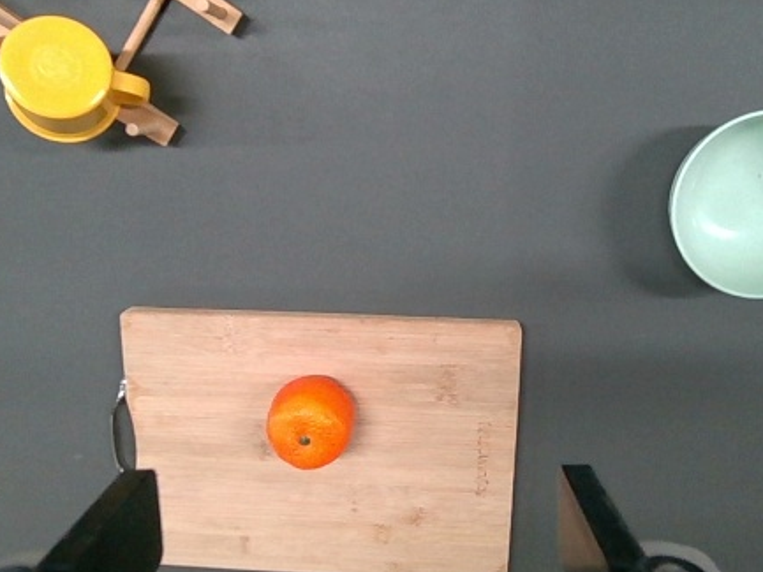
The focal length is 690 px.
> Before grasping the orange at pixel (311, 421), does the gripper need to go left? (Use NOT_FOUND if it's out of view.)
yes
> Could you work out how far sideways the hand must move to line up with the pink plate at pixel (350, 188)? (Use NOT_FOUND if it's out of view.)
NOT_FOUND
